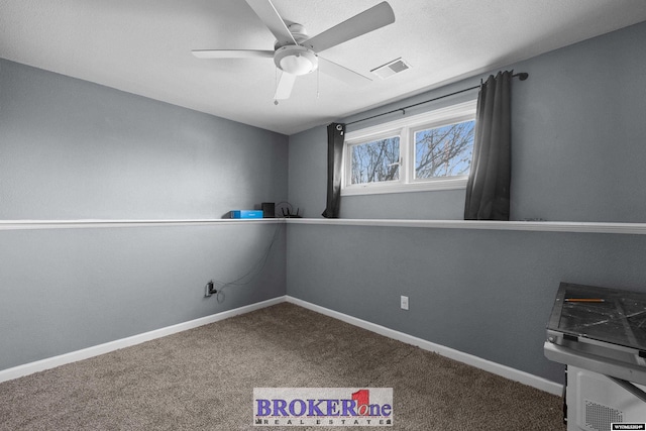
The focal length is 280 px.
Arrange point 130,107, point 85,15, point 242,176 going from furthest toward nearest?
point 242,176, point 130,107, point 85,15

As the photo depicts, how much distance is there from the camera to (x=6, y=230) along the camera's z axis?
1967 mm

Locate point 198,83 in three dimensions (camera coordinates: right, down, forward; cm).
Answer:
(-105, -112, 240)

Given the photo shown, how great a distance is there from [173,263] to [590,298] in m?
3.14

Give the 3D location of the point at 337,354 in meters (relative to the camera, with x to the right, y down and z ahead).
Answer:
(0.12, 1.14, 2.33)

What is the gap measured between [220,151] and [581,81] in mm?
3172

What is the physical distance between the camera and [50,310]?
2150 mm

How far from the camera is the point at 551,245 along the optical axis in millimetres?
1820

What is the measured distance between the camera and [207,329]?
113 inches

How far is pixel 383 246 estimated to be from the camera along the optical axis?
2.72m

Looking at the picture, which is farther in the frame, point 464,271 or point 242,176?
point 242,176

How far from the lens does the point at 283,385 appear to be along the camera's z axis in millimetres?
1910

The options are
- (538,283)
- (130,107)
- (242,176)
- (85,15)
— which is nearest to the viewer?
(85,15)

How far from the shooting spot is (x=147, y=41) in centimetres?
182

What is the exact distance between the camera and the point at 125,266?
8.23ft

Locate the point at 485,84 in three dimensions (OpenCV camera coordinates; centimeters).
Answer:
(122, -98, 213)

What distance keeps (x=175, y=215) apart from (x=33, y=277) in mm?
1114

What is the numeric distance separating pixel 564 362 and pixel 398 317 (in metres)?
1.71

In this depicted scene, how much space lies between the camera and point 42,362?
6.88 ft

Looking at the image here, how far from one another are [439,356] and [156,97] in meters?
3.42

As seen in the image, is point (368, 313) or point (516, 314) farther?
point (368, 313)

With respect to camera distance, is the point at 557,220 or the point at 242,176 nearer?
the point at 557,220

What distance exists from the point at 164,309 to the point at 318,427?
1950 mm
